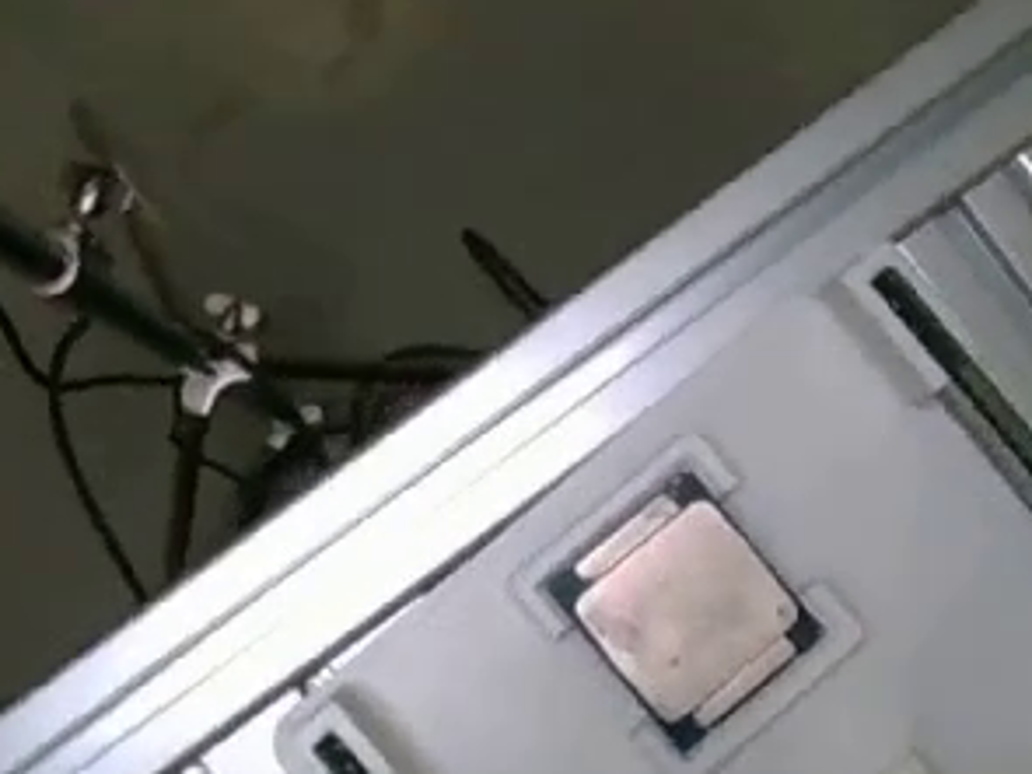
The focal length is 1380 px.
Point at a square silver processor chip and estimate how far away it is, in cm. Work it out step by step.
Pixel: (683, 611)
Endpoints: (619, 531), (754, 692)
Size in pixels = sqrt((754 - 619)^2 + (692 - 531)^2) = 210 px
Physical size ≈ 4.9 cm
Distance from the camera = focal length * physical size / size in pixels = 1380 * 4.9 / 210 = 32.2 cm
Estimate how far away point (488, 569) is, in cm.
33.7
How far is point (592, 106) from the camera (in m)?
1.23
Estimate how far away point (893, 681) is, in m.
0.34
